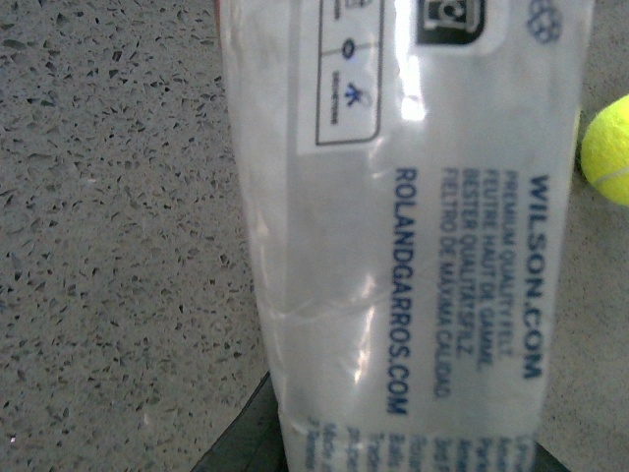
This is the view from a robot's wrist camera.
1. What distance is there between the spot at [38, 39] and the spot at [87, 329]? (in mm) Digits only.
86
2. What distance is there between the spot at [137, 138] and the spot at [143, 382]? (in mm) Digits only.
80
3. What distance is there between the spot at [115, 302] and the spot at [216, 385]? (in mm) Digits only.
46
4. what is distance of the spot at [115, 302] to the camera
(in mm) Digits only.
123
